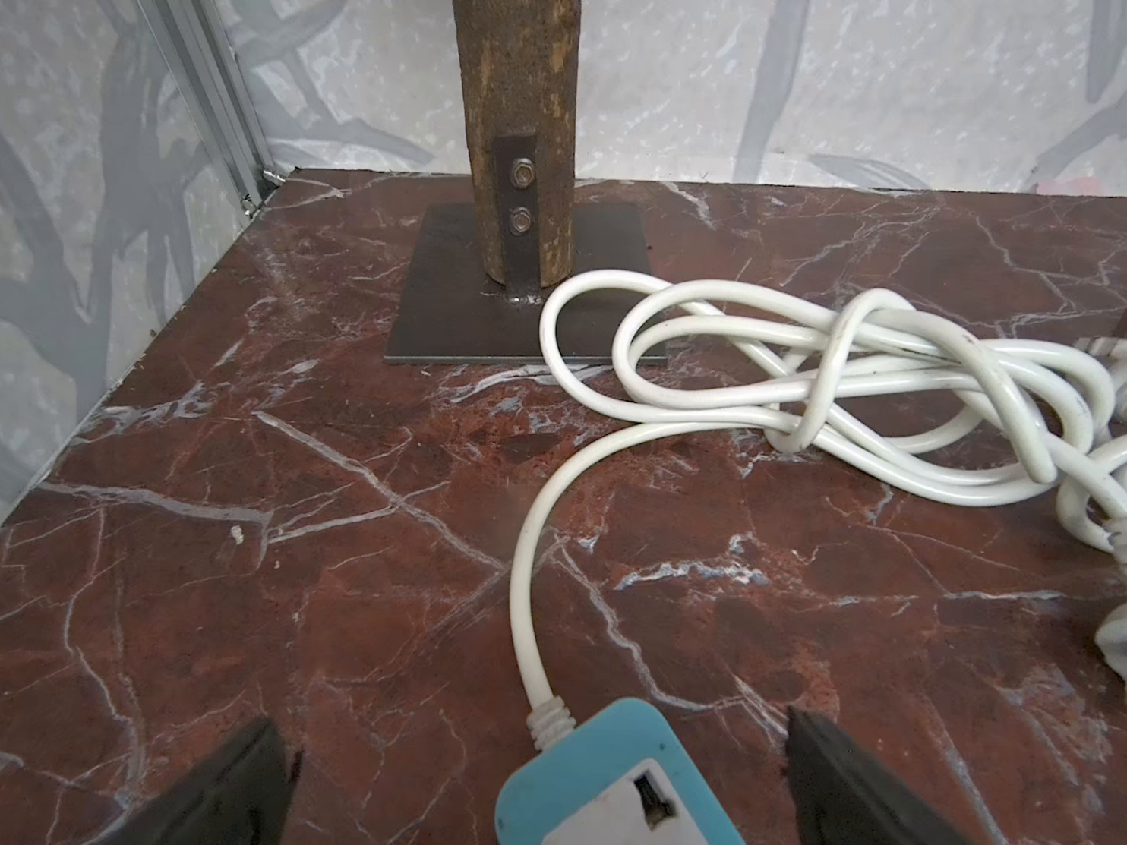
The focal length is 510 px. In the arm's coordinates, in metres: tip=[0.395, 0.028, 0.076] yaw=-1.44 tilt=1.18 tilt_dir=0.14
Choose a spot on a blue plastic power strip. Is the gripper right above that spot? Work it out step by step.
Blue plastic power strip: at (625, 735)
Going straight down, the gripper lands at: (536, 783)
Error right in the picture: about 0.023 m
Error up in the picture: about 0.010 m
Picture right, in the arm's axes = (cos(yaw), sin(yaw)) = (cos(-1.44), sin(-1.44)) = (0.130, -0.991)
Picture up, in the arm's axes = (-sin(yaw), cos(yaw)) = (0.991, 0.130)
Move = error right * picture right + error up * picture up = 0.023 * (0.130, -0.991) + 0.010 * (0.991, 0.130) = (0.013, -0.021) m
New position = tip + move = (0.395, 0.028) + (0.013, -0.021) = (0.408, 0.007) m
Distance to move = sqrt(0.013^2 + (-0.021)^2) = 0.025 m
Lined up (within 0.02 m)? 0.025 >= 0.02, so no
